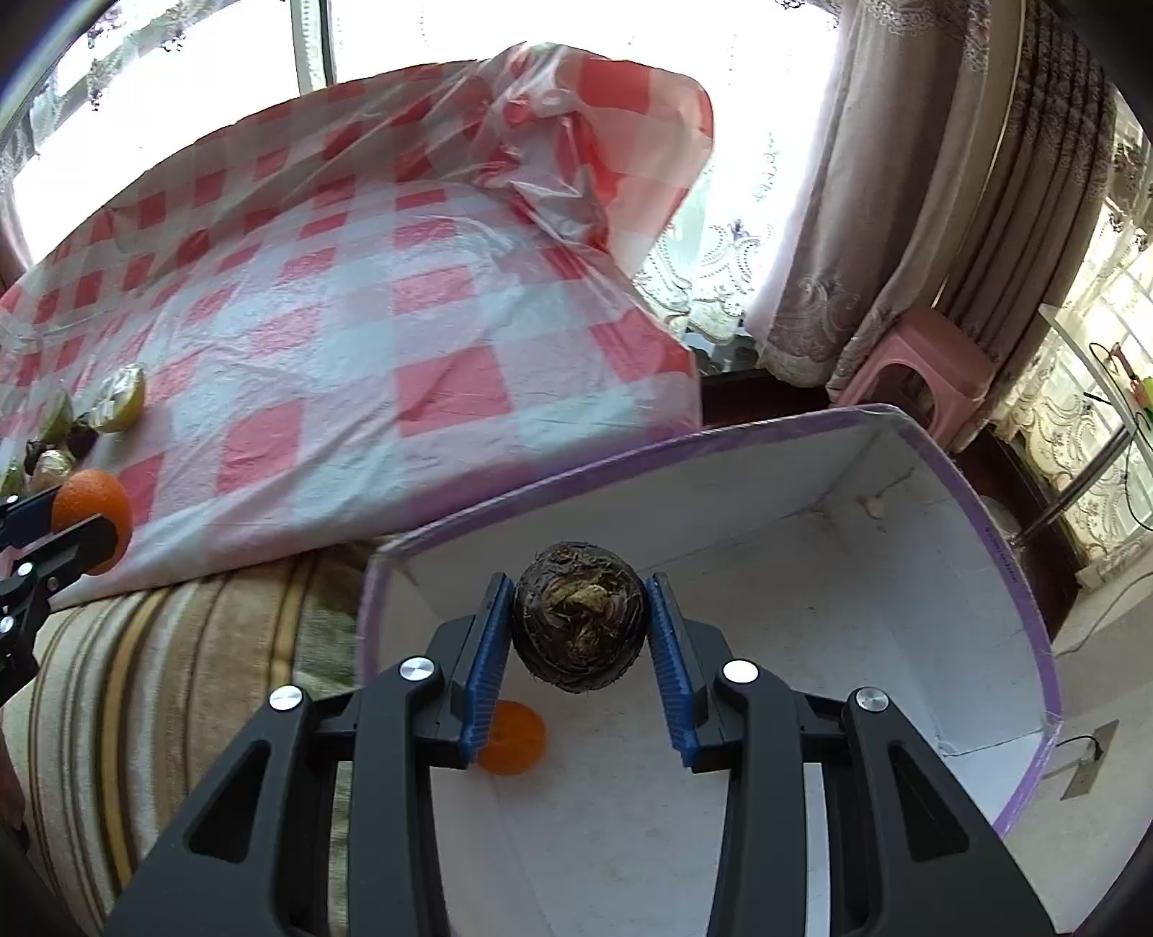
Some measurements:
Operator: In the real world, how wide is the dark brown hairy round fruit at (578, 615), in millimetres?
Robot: I'd estimate 35 mm.
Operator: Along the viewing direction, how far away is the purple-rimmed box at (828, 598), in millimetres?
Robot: Estimated at 270 mm.
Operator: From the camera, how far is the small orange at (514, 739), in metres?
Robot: Maybe 0.190 m.
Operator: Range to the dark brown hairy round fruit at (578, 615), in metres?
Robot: Close to 0.102 m.
